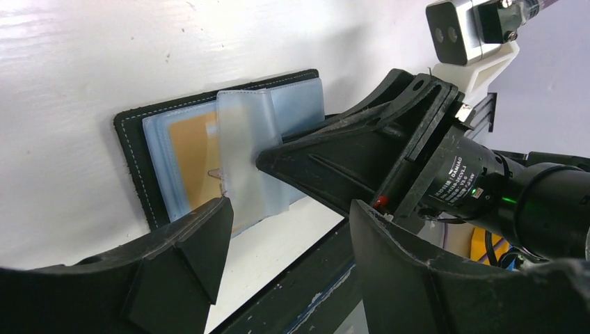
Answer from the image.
Which sideways direction is toward the card holder at pixel (129, 118) for the gripper, left or right?
Answer: left
Say right or left: where are the gripper jaws relative to the gold credit card in the photo?
Answer: right
Would the fingertips stop short of being level with the card holder at pixel (129, 118) if the gripper moved 3 inches the way it points?
Answer: no
